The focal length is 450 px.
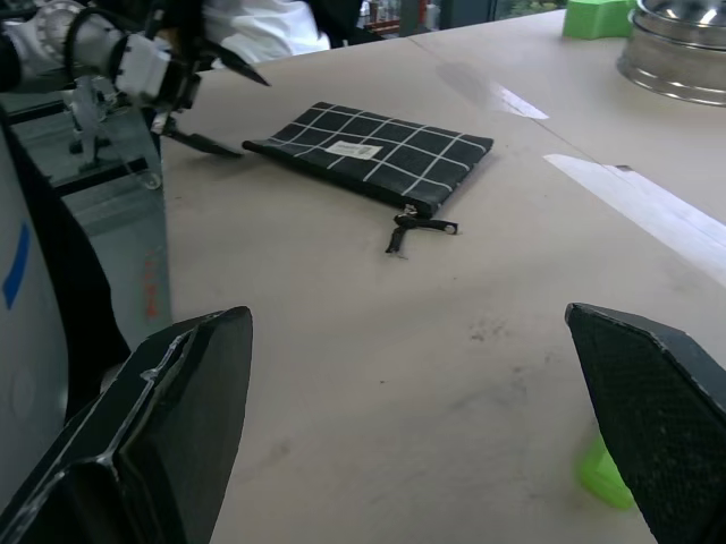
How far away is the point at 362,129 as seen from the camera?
43.8 cm

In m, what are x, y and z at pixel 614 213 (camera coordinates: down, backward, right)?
(-0.044, -0.337, 0.195)

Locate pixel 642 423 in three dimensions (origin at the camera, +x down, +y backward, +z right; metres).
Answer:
(0.025, -0.074, 0.048)

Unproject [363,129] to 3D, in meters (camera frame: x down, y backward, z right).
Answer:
(-0.140, -0.437, 0.006)

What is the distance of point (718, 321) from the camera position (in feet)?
0.853

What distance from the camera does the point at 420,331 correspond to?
26.8cm

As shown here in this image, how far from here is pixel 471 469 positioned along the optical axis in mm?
205

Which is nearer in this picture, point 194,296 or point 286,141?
point 194,296

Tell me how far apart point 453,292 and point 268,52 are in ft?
2.794

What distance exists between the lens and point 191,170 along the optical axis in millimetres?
428

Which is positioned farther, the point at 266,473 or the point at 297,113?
the point at 297,113

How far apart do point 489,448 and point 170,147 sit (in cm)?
42.1

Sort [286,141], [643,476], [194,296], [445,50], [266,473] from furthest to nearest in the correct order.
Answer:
[445,50], [286,141], [194,296], [266,473], [643,476]

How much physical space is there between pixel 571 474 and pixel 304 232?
0.233 meters

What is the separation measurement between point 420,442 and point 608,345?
0.150 m

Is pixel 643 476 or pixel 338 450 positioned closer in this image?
pixel 643 476

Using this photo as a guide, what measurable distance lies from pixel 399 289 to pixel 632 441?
21.8 cm

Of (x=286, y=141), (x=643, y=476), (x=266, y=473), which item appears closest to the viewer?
(x=643, y=476)

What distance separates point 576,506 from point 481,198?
23.6 centimetres

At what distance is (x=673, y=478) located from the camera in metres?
0.067

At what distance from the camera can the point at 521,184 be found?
37.4 centimetres

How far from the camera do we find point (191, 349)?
73mm

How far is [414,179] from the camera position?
0.365 m
